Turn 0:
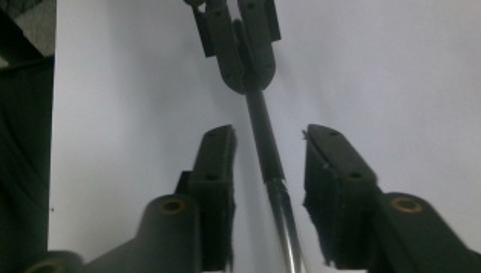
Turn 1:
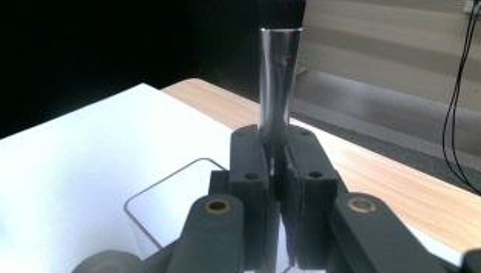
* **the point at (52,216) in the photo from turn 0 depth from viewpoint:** 0.192 m
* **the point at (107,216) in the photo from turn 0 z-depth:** 0.186 m
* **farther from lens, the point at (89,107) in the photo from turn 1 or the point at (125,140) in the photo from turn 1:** The point at (89,107) in the photo from turn 1
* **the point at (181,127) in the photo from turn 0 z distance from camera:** 0.192 m
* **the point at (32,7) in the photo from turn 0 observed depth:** 0.942 m
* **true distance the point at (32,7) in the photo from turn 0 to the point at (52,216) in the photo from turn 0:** 0.986 m
